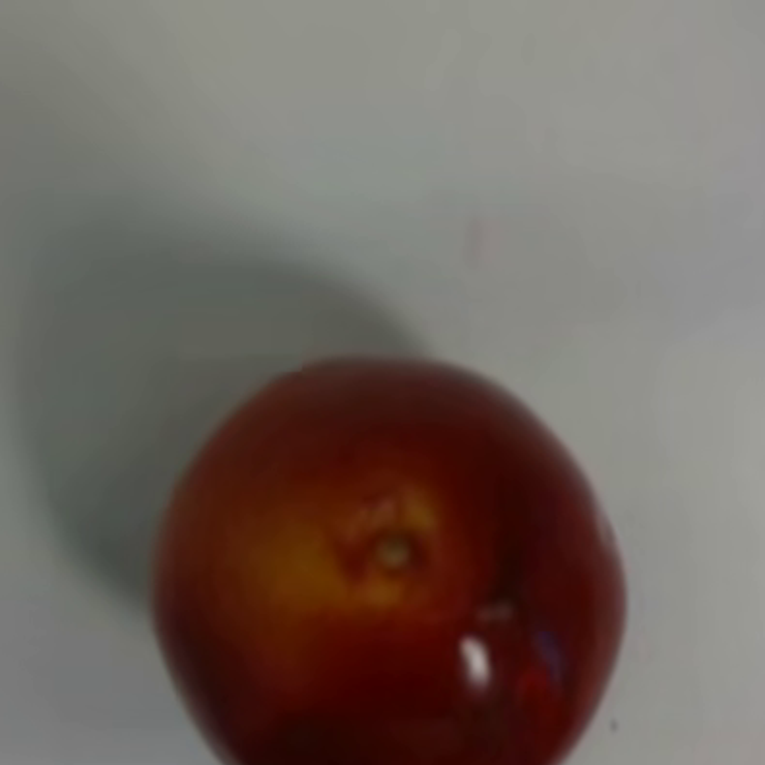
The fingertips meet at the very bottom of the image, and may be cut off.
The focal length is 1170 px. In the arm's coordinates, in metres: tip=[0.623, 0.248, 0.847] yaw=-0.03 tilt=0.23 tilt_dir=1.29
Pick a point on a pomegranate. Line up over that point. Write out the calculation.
Pomegranate: at (390, 581)
Where the gripper would land: (327, 673)
Offset right in the image ~ 0.008 m
Offset up in the image ~ 0.011 m
Image right, in the arm's axes = (cos(yaw), sin(yaw)) = (cos(-0.03), sin(-0.03)) = (1.000, -0.030)
Image up, in the arm's axes = (-sin(yaw), cos(yaw)) = (0.030, 1.000)
Move = offset right * image right + offset up * image up = 0.008 * (1.000, -0.030) + 0.011 * (0.030, 1.000) = (0.008, 0.011) m
Goal = tip + move = (0.623, 0.248) + (0.008, 0.011) = (0.631, 0.259) m
Length of the move = sqrt(0.008**2 + 0.011**2) = 0.014 m
Lined up before moving (within 0.02 m)? 0.014 < 0.02, so yes
